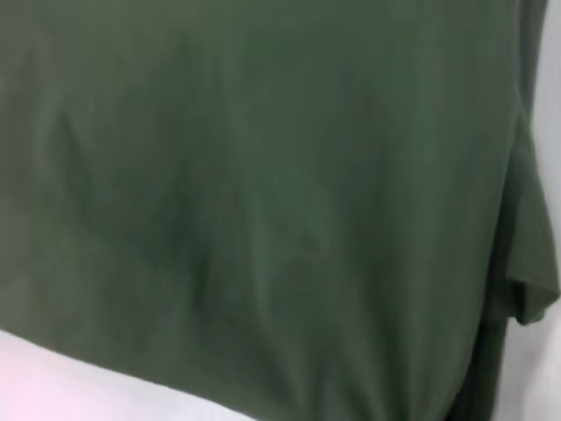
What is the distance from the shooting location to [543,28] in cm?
18.0

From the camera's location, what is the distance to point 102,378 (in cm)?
25.0

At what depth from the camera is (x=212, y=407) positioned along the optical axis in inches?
8.69

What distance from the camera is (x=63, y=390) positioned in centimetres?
26.1

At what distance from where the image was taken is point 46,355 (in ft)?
0.881

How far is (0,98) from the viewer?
0.918 ft

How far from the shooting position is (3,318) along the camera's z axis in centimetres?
26.0

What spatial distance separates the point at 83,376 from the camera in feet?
0.839
